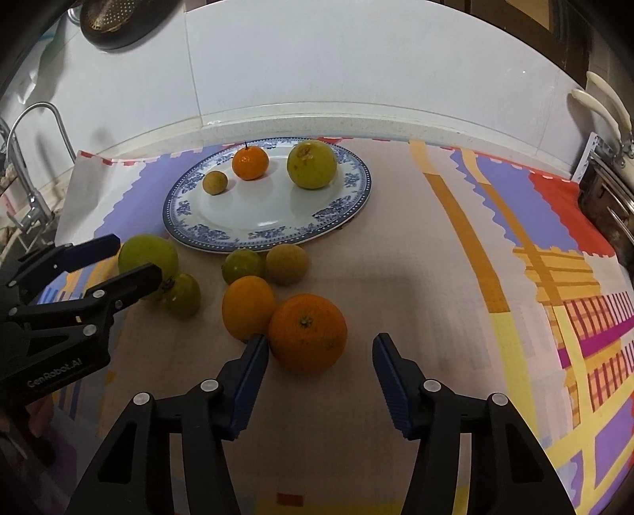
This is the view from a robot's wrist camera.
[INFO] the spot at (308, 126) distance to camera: 0.30 m
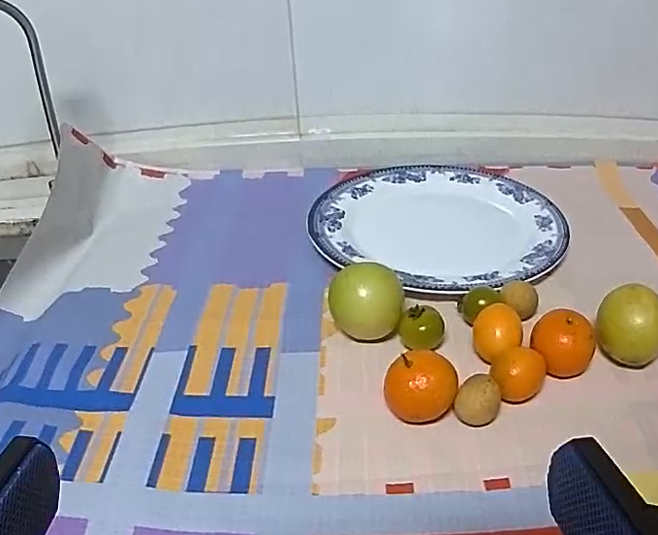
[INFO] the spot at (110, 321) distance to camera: 0.42 m
